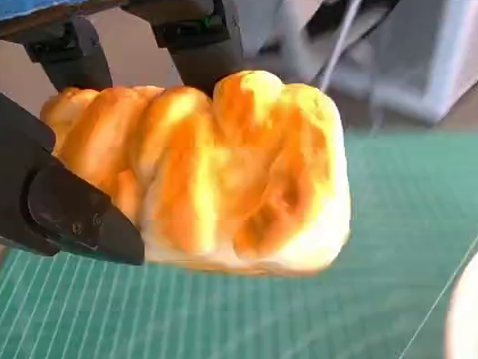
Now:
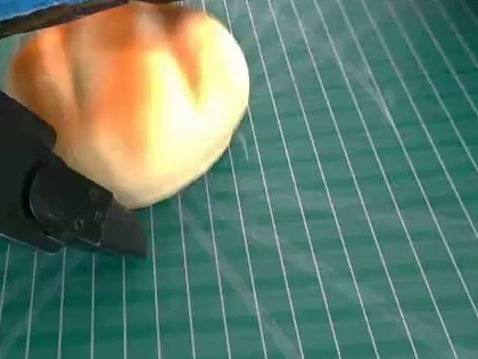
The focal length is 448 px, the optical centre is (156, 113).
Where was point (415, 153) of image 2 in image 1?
out of view
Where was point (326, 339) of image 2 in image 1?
out of view
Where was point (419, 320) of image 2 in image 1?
out of view
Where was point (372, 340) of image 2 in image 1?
out of view
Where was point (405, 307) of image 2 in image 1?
out of view
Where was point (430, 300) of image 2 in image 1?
out of view
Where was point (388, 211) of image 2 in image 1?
out of view
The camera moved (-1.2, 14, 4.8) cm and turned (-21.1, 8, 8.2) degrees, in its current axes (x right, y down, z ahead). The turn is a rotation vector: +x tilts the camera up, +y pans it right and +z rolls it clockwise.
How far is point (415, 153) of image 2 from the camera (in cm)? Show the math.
Same point in image 1: out of view, so can't triangulate
Depth ≈ 15.2 cm
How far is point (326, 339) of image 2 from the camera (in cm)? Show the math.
Same point in image 1: out of view, so can't triangulate
Depth ≈ 12.3 cm
